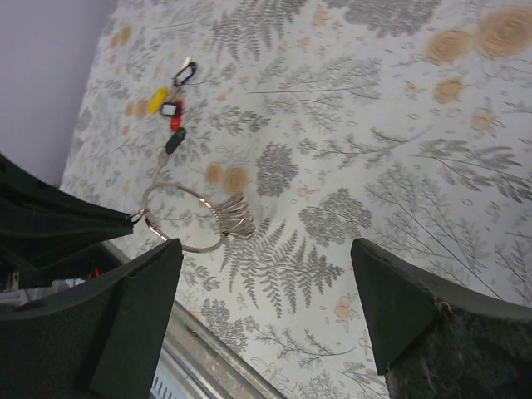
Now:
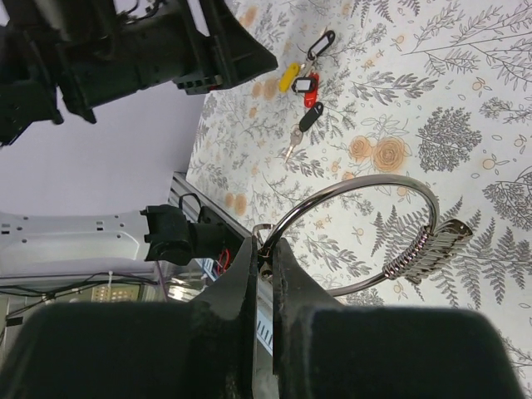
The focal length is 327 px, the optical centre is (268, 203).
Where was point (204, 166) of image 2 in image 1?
[77, 182]
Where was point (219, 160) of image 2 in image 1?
[92, 176]
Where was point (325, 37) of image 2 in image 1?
[189, 67]
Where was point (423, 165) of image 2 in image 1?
[259, 190]
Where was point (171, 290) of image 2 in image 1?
hidden
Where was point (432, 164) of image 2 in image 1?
[265, 190]
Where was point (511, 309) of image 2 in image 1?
[315, 311]
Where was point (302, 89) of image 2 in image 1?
[168, 113]
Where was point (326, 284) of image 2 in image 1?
[184, 299]
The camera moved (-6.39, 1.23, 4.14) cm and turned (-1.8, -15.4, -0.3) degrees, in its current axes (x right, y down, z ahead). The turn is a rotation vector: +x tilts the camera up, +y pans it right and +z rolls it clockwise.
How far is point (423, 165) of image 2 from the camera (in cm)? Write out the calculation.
Match in image 1: (259, 190)
Lens distortion: small
With the camera's turn undone = (259, 190) rotated by (1.8, 15.4, 0.3) degrees = (349, 179)
Shift in x = 349 - 423 = -74 px
Pixels from centre = 349 - 268 = 81 px
Depth = (focal length * move right - pixels from centre * move ahead) / shift = (327 * (-6.39) - 81 * 4.14) / (-74) = (-2089.53 - 335.34) / (-74) = -2424.87 / (-74) = 32.8 cm
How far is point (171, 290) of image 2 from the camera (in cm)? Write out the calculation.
Match in image 1: hidden, so can't triangulate
Estimated depth ~ 79.7 cm
